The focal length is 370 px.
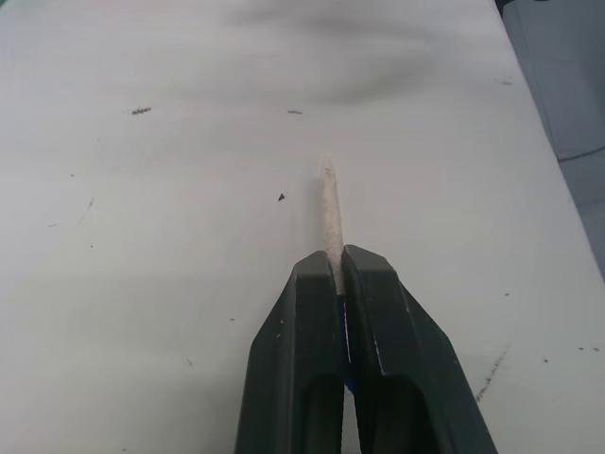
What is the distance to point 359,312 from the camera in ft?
0.229

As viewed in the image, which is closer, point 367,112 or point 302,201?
point 302,201

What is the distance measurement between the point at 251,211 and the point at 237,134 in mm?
36

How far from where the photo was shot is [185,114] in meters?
0.144

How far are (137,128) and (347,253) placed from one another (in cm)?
9.8

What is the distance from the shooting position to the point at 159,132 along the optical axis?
0.455 ft

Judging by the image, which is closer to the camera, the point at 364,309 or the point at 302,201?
the point at 364,309

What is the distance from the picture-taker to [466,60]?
172mm

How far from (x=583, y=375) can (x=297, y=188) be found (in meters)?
0.096

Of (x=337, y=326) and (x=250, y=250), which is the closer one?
(x=337, y=326)

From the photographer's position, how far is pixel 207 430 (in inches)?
3.41

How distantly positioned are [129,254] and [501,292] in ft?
0.364

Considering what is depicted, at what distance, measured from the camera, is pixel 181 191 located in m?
0.124

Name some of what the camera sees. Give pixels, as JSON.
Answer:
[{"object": "lace", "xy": [330, 213]}]

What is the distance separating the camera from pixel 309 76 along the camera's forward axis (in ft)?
0.524

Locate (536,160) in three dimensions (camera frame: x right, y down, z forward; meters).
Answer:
(0.089, -0.025, 0.139)

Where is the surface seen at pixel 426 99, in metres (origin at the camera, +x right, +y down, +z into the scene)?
(0.052, -0.053, 0.155)

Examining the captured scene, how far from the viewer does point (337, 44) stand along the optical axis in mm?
174
